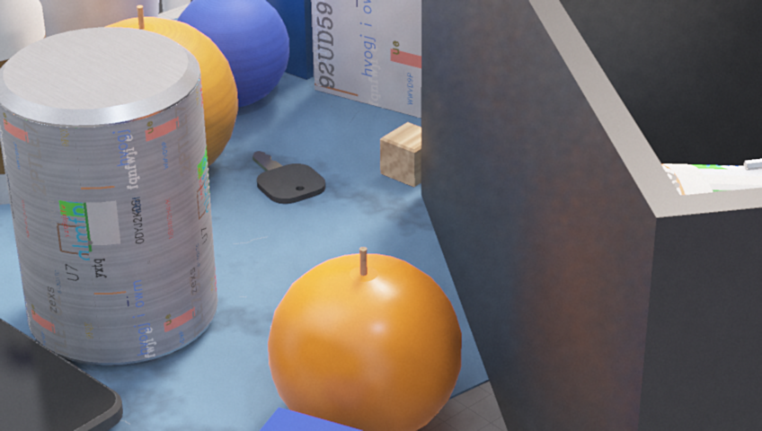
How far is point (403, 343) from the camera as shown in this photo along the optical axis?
1.816 feet

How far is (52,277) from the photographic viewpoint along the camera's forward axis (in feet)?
1.997

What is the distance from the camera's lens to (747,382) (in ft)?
1.394

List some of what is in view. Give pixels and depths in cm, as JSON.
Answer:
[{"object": "key", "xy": [287, 180], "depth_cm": 74.1}, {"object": "ball", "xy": [244, 41], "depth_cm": 77.1}]

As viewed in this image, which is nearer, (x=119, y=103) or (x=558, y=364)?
(x=558, y=364)

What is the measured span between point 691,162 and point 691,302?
1.113ft

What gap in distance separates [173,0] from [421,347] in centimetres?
114.1

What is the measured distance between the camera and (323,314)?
21.94 inches

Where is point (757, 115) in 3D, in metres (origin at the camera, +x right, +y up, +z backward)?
(0.166, 0.044, -0.732)

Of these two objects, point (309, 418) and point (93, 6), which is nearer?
point (309, 418)

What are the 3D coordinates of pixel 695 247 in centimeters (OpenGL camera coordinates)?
(7.5, -0.8, -40.0)

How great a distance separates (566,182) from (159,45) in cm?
20.0

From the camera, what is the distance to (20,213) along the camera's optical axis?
0.605m

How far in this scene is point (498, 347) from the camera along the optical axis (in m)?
0.597

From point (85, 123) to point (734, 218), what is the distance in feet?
0.838

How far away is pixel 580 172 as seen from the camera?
459mm

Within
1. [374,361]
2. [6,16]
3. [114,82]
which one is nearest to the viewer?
[374,361]

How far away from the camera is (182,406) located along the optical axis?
0.608 meters
